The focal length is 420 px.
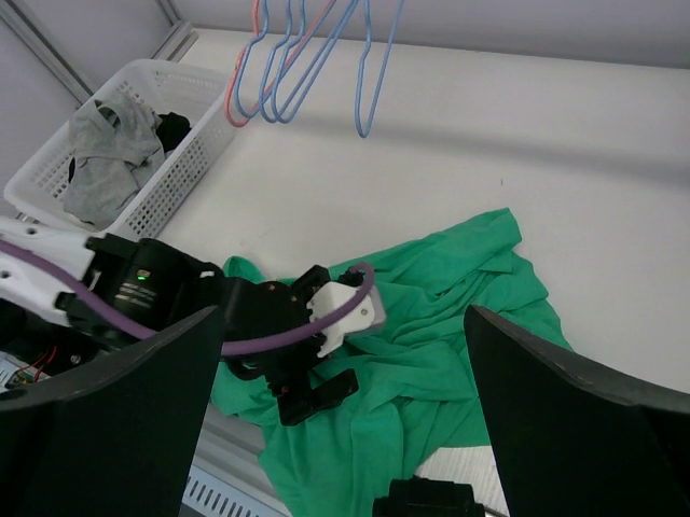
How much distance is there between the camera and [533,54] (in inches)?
29.67

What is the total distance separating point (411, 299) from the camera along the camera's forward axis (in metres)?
0.519

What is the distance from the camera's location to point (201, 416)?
128 millimetres

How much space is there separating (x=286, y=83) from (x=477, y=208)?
47.2cm

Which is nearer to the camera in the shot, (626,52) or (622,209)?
(622,209)

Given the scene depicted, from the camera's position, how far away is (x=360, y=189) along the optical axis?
66.5 centimetres

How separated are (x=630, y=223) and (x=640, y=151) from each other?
0.131 meters

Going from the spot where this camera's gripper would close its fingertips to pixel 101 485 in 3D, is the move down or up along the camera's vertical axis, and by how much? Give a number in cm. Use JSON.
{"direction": "down", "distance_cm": 2.4}

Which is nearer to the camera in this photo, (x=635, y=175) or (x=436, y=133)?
(x=635, y=175)

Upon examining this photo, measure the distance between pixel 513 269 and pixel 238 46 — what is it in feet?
2.532

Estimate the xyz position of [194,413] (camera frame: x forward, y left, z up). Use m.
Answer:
(0.122, 0.044, -0.044)

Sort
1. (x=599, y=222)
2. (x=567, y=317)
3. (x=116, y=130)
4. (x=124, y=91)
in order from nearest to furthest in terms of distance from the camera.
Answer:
(x=567, y=317)
(x=599, y=222)
(x=116, y=130)
(x=124, y=91)

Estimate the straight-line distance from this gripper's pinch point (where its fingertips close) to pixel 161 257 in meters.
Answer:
0.226

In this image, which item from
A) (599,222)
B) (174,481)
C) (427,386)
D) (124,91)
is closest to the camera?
(174,481)

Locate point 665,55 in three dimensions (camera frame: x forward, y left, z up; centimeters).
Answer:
(67.7, -51.9, 33.9)

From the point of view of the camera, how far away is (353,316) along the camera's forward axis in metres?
0.369

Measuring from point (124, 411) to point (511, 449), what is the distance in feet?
0.307

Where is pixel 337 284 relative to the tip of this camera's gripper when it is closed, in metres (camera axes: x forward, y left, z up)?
(0.239, 0.006, -0.002)

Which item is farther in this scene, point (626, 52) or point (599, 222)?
point (626, 52)

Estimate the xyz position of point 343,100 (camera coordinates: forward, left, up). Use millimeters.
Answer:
(772, 5, 301)

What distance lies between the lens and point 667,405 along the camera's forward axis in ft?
0.210

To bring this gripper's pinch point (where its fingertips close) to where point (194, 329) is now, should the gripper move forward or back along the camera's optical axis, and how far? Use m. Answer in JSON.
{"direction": "back", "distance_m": 0.027}

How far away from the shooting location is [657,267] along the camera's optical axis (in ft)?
1.694

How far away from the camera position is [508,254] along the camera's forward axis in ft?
1.760

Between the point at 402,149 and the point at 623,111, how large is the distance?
1.121 feet

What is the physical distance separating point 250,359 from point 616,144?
599 millimetres

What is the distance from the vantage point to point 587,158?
612mm
